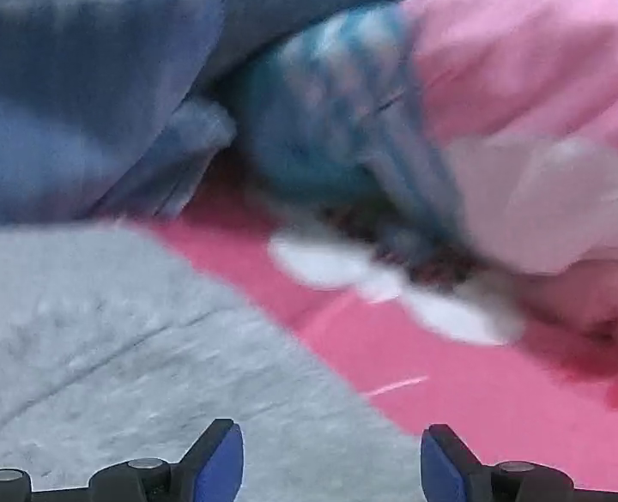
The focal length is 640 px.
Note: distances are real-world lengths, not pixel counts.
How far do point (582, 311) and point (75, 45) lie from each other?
35.5 centimetres

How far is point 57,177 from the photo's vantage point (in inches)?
10.86

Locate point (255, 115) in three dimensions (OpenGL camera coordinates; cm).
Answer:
(-3.2, 8.1, -37.8)

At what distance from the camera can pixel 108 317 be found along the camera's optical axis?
20.7 centimetres

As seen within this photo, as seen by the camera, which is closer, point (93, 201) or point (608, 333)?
point (93, 201)

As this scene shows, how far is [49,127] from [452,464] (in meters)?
0.237

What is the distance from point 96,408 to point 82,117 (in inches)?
5.77

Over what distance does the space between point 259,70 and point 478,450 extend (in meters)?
0.239

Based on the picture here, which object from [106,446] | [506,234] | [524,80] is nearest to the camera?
[106,446]

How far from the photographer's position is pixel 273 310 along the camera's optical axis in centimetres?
33.4

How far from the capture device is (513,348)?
0.399 meters

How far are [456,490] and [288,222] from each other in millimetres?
344

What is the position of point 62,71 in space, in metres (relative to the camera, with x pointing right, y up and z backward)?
(-0.108, 0.079, -0.260)

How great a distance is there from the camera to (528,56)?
34.2cm

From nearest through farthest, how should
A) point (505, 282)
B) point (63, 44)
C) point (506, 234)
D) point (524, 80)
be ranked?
point (63, 44) < point (524, 80) < point (506, 234) < point (505, 282)

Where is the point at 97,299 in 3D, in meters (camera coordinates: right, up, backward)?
(-0.073, -0.016, -0.212)

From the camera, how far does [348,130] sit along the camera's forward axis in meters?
0.381

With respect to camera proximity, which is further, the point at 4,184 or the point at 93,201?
the point at 93,201

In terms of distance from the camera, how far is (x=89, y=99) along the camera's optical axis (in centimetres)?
27.0

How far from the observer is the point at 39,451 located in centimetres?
16.2

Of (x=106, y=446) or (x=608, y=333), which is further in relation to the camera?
(x=608, y=333)

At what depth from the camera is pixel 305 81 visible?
1.144 ft

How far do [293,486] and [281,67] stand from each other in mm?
242
